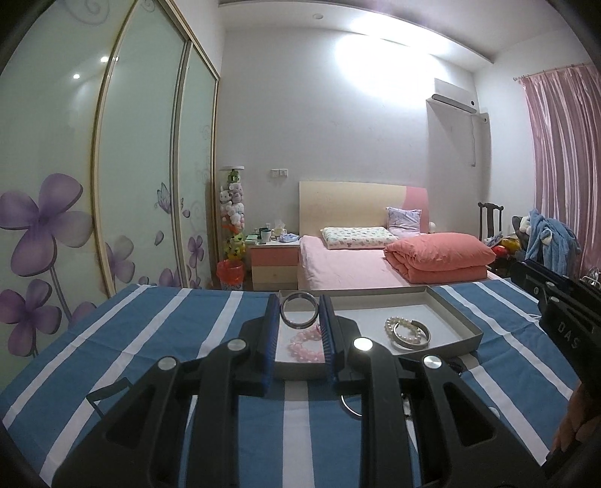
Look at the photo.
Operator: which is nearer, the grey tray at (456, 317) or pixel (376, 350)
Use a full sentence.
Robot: Between pixel (376, 350) and the grey tray at (456, 317), the nearer to the camera turns out to be pixel (376, 350).
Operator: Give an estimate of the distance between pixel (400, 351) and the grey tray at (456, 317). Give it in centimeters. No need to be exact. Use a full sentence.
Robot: The estimated distance from the grey tray at (456, 317) to pixel (400, 351) is 14 centimeters.
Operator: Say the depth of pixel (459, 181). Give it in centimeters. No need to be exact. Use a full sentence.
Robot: The camera sees pixel (459, 181) at a depth of 234 centimeters.
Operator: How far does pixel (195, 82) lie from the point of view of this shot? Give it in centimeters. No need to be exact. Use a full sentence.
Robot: The camera is separated from pixel (195, 82) by 143 centimeters.
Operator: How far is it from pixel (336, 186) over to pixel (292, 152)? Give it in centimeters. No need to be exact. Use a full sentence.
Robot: The direct distance between pixel (336, 186) and pixel (292, 152) works out to 56 centimeters.
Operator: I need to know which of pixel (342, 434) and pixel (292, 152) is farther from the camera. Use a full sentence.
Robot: Seen from the camera, of pixel (342, 434) and pixel (292, 152) the further one is pixel (292, 152).
